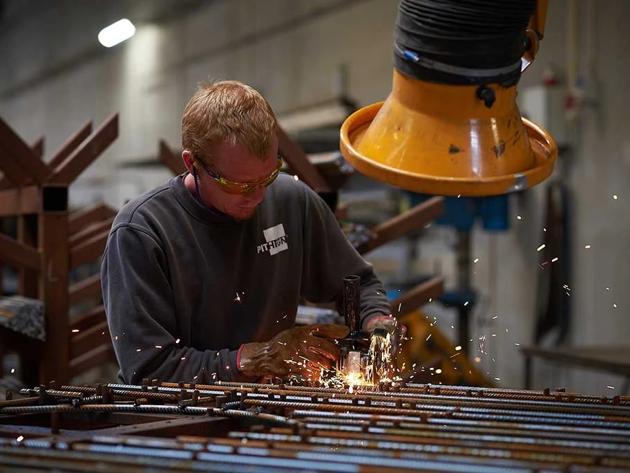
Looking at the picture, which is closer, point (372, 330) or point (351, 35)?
point (372, 330)

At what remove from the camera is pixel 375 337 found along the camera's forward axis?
101 inches

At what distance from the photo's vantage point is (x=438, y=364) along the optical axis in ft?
18.5

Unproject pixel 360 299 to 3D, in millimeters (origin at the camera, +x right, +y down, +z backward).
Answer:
(156, 214, -2862)

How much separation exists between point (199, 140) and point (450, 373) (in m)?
4.68

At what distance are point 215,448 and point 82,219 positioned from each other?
4.17m

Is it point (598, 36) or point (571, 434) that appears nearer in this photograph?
point (571, 434)

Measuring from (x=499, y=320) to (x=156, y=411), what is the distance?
19.4 feet

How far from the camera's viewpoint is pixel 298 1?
924 centimetres

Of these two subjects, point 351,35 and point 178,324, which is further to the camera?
point 351,35

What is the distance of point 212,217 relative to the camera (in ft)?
8.90

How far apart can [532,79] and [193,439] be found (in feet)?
19.4

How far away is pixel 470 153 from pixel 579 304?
538 centimetres

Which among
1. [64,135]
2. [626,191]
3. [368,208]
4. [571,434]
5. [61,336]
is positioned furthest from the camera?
[64,135]

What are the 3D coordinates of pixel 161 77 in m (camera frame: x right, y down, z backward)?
(-2.16, -2.24, -11.88)

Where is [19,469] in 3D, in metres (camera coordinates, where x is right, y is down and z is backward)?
(-0.52, 0.41, -1.49)

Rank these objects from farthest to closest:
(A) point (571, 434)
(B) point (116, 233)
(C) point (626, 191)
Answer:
(C) point (626, 191) > (B) point (116, 233) > (A) point (571, 434)

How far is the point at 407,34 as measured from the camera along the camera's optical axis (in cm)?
171

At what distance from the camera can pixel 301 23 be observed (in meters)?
9.18

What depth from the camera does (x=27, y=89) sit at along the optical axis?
1664 cm

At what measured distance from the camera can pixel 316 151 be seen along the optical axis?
8.19 metres

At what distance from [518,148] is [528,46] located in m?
0.23

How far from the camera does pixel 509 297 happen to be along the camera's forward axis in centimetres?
744
